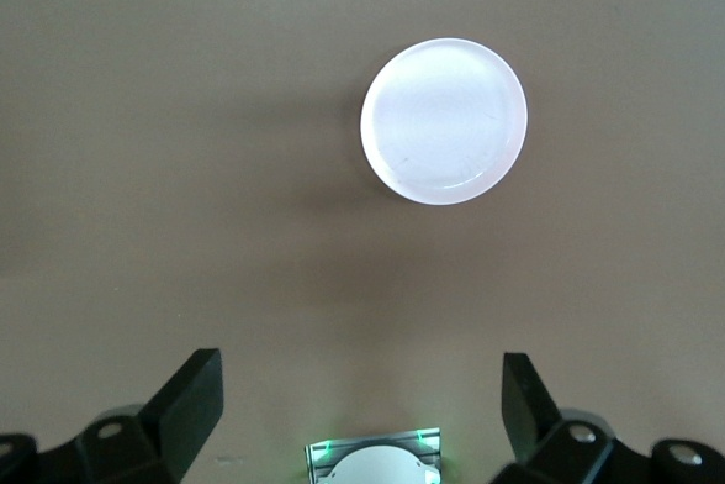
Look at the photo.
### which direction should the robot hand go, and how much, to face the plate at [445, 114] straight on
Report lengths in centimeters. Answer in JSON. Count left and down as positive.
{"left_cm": -6.9, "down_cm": -10.0}

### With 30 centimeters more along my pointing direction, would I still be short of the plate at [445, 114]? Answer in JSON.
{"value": true}

